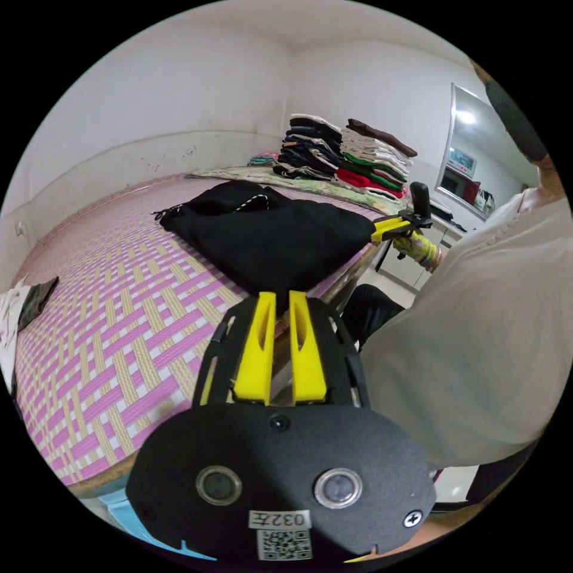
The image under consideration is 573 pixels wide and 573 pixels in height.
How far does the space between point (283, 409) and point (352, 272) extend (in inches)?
9.17

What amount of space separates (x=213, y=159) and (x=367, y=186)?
1631 millimetres

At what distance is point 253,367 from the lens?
7.1 cm

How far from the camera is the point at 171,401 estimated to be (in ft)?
0.306

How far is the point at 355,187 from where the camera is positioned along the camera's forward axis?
0.634 meters

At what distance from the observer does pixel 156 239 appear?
0.265 m

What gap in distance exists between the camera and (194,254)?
0.760ft

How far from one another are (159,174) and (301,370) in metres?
1.946

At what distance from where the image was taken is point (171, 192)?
683 millimetres

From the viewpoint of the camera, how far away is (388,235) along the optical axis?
11.04 inches

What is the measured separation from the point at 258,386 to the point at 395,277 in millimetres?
1752

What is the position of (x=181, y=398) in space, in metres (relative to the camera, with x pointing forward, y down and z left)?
(0.098, 0.080, 0.081)

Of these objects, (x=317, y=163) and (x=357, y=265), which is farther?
(x=317, y=163)

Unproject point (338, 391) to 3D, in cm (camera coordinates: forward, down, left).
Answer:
(6.2, 4.1, -2.1)

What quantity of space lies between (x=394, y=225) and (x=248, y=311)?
0.351 meters

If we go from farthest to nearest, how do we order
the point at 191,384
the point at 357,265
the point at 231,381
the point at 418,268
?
the point at 418,268 > the point at 357,265 > the point at 191,384 > the point at 231,381

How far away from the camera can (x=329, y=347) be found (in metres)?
0.081

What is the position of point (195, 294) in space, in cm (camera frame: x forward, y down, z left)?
(17.5, 0.1, 10.6)

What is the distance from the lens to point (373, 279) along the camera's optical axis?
1.446m

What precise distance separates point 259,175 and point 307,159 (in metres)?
0.308

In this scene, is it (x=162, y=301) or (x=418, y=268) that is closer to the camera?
(x=162, y=301)

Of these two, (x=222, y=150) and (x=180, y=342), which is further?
(x=222, y=150)

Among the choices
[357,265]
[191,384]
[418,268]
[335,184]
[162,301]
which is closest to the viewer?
[191,384]
